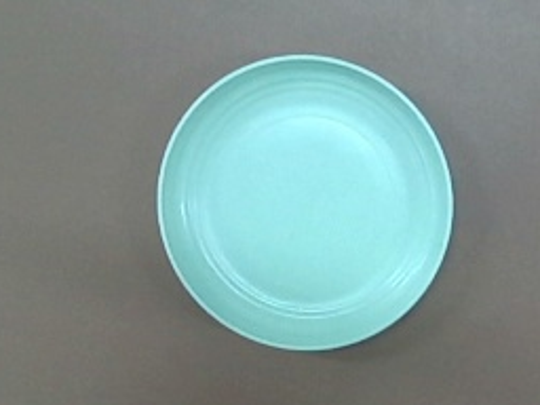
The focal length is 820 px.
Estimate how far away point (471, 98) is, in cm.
54.8
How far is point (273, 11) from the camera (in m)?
0.544
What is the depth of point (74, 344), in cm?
59.9
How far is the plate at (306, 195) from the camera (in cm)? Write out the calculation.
Real size ≈ 19.7 cm
Edges: (305, 55), (305, 349)
Size in pixels = 349 − 55 = 294 px
Depth = focal length × real size ÷ size in pixels = 820 × 19.7 ÷ 294 = 54.9 cm
